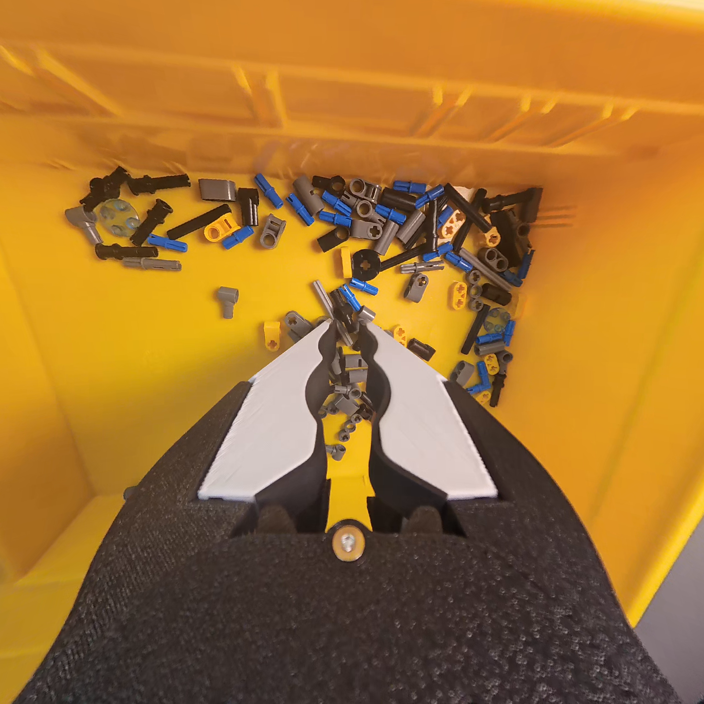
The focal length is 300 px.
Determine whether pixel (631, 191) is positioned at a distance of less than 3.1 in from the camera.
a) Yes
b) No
b
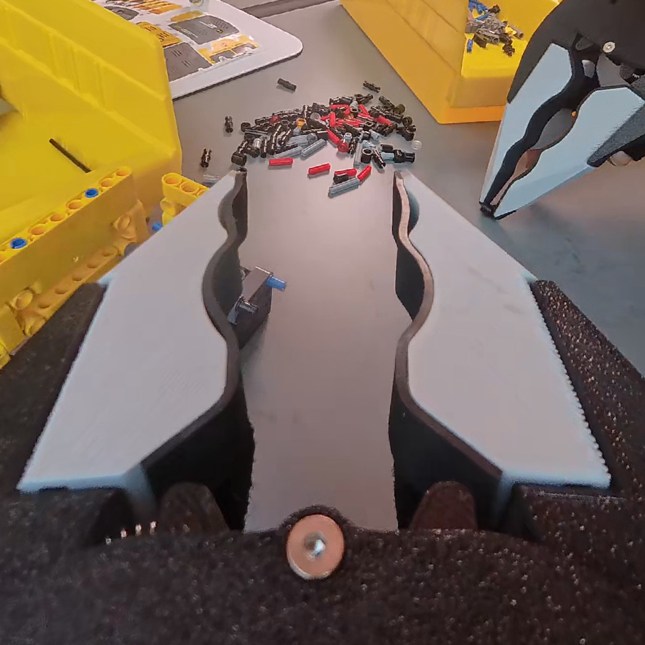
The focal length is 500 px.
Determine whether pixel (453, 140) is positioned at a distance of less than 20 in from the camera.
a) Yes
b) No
a
